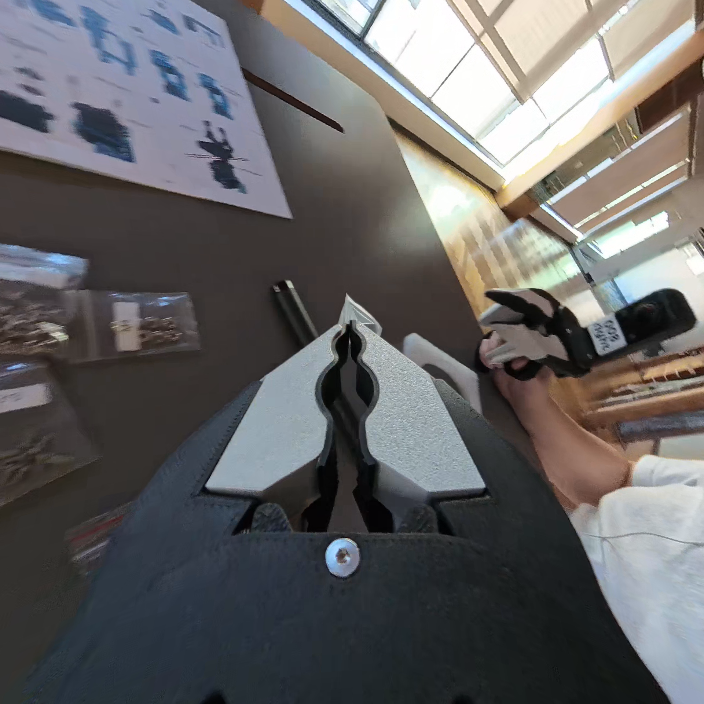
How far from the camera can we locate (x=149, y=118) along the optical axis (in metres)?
0.233

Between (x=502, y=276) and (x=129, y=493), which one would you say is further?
(x=502, y=276)

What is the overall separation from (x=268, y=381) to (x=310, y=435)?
0.091 feet

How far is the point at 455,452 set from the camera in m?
0.072

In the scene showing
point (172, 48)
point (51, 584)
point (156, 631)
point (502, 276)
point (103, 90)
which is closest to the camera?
point (156, 631)

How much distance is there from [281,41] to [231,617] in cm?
62.2

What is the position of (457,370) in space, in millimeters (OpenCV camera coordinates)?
(123, 22, 346)

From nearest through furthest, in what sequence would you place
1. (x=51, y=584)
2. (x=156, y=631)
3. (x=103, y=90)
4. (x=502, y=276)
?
1. (x=156, y=631)
2. (x=51, y=584)
3. (x=103, y=90)
4. (x=502, y=276)

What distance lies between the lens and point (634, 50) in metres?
3.791

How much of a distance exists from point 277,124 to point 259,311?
0.254 m

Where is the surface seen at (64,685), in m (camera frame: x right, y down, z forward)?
(-0.039, 0.045, 0.040)

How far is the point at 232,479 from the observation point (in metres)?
0.067

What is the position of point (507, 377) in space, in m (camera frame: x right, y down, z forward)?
(0.208, 0.035, 0.396)

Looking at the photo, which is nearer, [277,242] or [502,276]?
[277,242]

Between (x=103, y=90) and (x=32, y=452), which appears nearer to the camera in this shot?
(x=32, y=452)

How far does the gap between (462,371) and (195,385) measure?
0.929 feet

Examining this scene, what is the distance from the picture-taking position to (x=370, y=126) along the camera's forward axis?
1.650 feet

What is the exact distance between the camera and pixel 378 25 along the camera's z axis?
2.924 m

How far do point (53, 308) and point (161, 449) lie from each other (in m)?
0.090

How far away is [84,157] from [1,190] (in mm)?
52

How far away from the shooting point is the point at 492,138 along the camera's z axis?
4.673 metres

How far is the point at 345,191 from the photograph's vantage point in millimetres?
372

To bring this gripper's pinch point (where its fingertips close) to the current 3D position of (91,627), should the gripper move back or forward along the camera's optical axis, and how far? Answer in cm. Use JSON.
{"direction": "back", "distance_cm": 10.7}

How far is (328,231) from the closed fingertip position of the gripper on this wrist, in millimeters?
204

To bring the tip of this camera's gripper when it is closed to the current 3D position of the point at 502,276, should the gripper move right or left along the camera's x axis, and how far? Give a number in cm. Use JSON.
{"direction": "right", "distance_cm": 203.5}

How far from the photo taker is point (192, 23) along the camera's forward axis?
31.4 cm

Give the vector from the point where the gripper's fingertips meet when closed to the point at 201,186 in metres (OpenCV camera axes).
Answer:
(-0.121, -0.120, 0.086)
